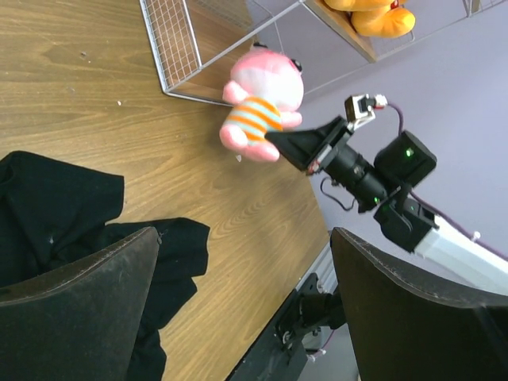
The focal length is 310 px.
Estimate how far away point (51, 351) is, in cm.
7.3
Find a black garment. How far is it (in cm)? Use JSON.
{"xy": [57, 204], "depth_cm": 30.7}
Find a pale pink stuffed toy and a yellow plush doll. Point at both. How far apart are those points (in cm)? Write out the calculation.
Pale pink stuffed toy: pixel (263, 89), depth ≈ 46.3 cm
Yellow plush doll: pixel (383, 19), depth ≈ 44.8 cm
Offset in the image plane ≈ 20.0 cm
Depth offset = 46.3 - 44.8 = 1.5 cm
Straight-line distance = √(offset in the image plane² + depth offset²) = √(20.0² + 1.5²) = 20.1 cm
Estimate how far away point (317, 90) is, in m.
0.787
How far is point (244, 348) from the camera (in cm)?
48.4
